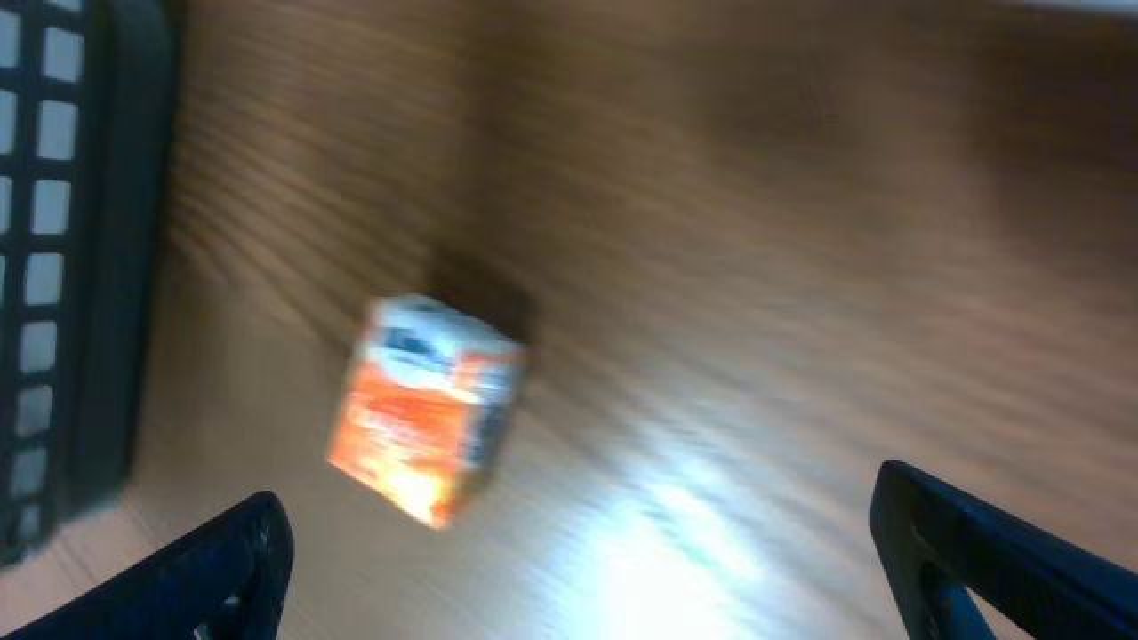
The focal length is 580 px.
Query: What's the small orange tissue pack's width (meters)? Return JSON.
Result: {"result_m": 0.061}
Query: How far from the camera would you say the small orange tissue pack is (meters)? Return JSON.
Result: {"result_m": 0.206}
